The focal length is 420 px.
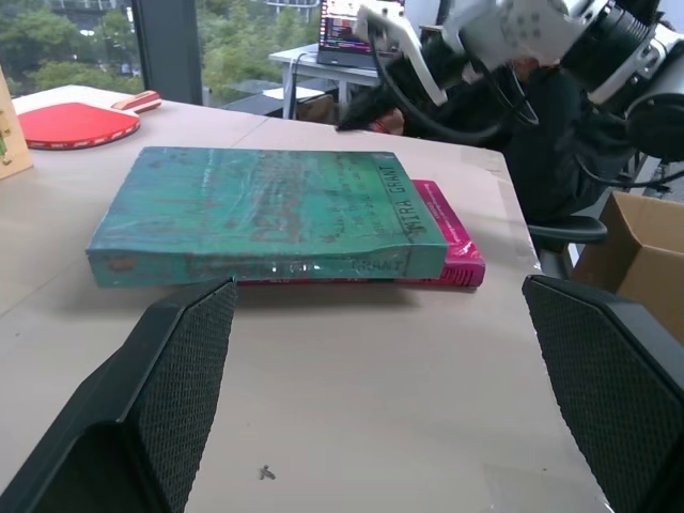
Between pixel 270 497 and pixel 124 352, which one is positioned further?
pixel 270 497

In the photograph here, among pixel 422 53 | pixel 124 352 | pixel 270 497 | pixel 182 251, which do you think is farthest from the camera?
pixel 422 53

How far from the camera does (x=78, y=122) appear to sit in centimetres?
56.2

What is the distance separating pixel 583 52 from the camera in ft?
1.02

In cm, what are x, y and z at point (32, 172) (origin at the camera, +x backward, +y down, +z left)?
(-44.8, -9.3, 33.4)

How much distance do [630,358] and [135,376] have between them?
75 millimetres

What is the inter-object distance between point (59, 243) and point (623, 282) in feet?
3.82

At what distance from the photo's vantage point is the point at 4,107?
0.42m

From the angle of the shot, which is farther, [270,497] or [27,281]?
[27,281]

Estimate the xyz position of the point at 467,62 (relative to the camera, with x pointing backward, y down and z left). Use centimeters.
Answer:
(-35.2, -16.5, -10.5)

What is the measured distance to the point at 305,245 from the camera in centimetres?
28.8

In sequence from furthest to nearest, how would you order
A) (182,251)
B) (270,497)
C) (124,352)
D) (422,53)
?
1. (422,53)
2. (182,251)
3. (270,497)
4. (124,352)

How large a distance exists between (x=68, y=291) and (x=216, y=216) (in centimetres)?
11.7

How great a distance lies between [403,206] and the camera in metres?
0.34

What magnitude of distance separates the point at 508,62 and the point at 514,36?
2.6cm

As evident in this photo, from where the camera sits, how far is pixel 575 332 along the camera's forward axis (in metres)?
0.08

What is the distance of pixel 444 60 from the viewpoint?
35.0 cm

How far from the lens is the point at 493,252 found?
0.40 m

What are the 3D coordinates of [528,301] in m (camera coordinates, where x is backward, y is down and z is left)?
(-0.102, 0.011, -0.045)

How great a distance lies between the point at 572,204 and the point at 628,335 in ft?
2.94

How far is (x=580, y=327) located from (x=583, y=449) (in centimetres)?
2.3

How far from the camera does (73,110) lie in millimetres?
600
